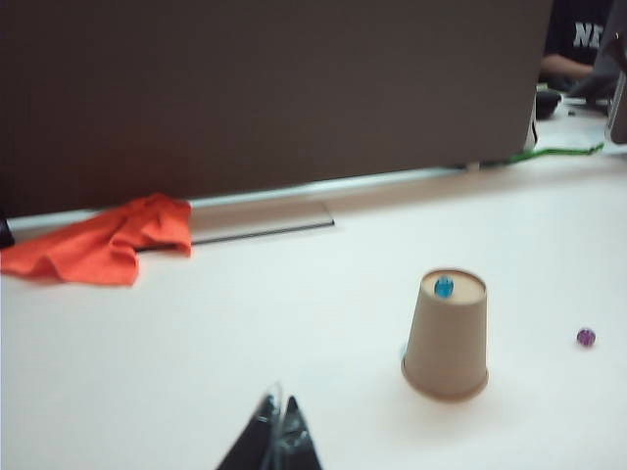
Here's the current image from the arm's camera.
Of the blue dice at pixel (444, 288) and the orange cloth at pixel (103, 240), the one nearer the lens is the blue dice.
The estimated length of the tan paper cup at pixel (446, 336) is 110mm.
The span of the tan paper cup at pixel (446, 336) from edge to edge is 65mm.
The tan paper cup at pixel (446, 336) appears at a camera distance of 356mm.
